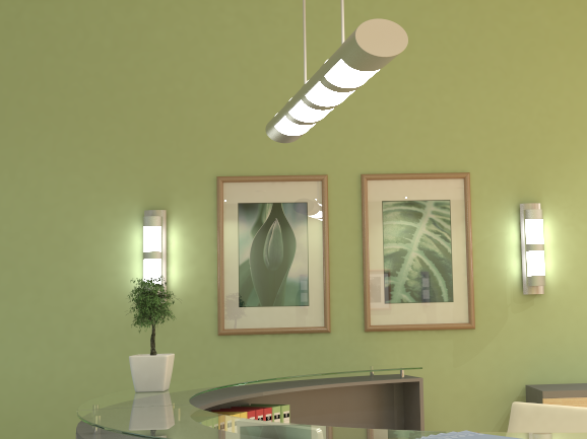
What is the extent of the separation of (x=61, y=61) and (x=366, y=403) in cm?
288

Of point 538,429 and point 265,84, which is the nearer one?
point 538,429

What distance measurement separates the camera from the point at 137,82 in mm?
5846

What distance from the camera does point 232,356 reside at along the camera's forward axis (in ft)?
18.5

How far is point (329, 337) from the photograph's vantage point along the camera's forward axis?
5632 millimetres

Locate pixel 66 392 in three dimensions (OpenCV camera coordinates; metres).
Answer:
(-1.38, 1.06, 5.66)

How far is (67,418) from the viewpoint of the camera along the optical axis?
5648 millimetres

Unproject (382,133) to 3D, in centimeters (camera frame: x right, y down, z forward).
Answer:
(57, -55, 575)

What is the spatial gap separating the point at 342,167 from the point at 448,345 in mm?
1308

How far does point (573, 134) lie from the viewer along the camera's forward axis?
5698mm

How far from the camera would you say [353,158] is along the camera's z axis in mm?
5740

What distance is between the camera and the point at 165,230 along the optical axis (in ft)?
18.7

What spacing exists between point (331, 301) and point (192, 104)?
1.53m

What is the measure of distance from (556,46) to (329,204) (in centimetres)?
181

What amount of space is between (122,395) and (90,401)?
241mm

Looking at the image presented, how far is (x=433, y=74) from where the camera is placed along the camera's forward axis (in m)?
5.78

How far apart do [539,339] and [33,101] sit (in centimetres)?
353

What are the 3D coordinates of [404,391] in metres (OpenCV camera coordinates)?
(0.65, 1.01, 5.24)

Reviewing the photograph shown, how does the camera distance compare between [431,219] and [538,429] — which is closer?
[538,429]

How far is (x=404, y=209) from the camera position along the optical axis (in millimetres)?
5690
